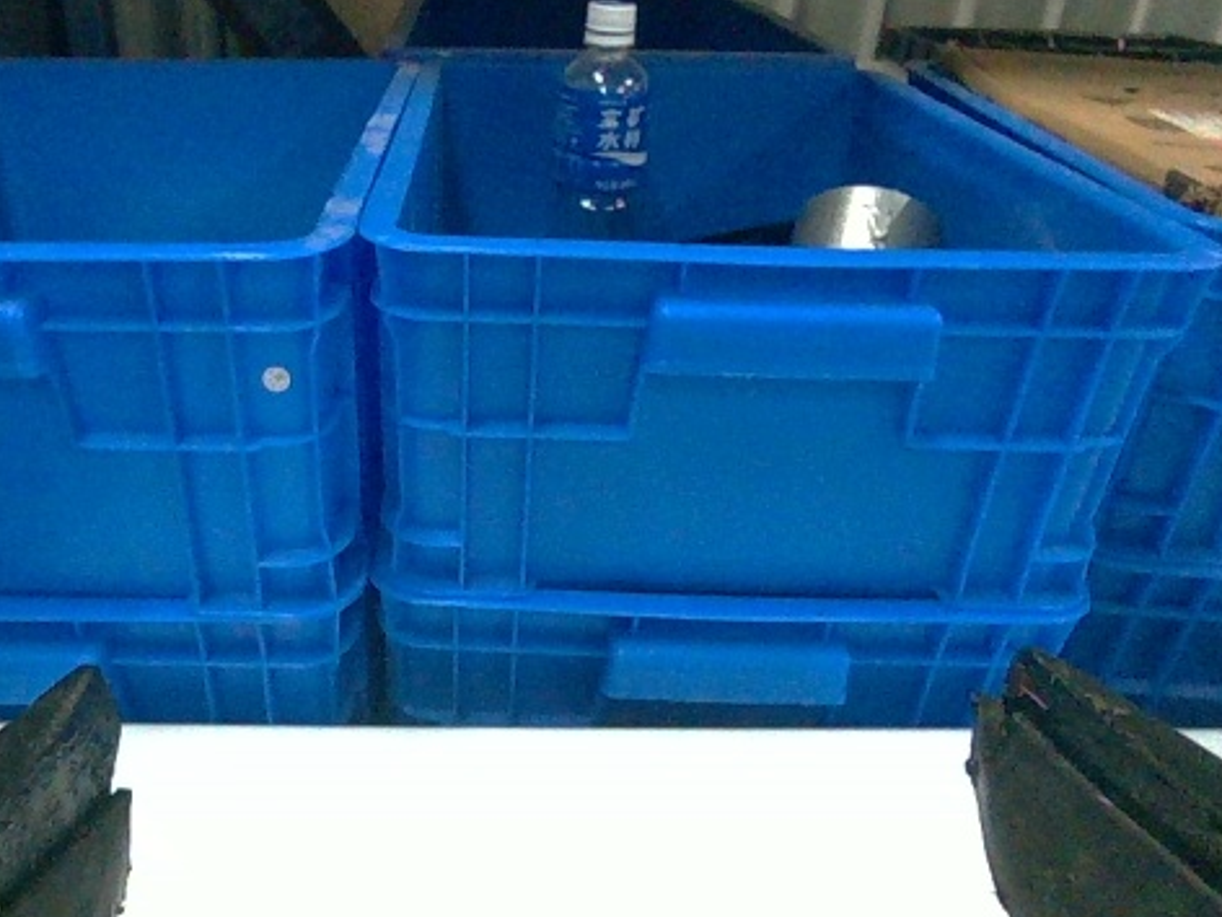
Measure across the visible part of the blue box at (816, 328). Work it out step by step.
Real size ≈ 29.5 cm
Edge pixels: (382, 318), (1176, 337)
Apparent size = √((1176 − 382)² + (337 − 318)²) = 794 px
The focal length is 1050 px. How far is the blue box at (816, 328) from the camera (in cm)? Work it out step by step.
Distance = focal length × real size ÷ apparent size = 1050 × 29.5 ÷ 794 = 39.0 cm
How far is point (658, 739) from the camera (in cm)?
44.7
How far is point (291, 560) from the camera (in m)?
0.42
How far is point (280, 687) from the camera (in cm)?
45.8
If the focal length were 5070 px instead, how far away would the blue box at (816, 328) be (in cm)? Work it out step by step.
Distance = focal length × real size ÷ apparent size = 5070 × 29.5 ÷ 794 = 188.4 cm
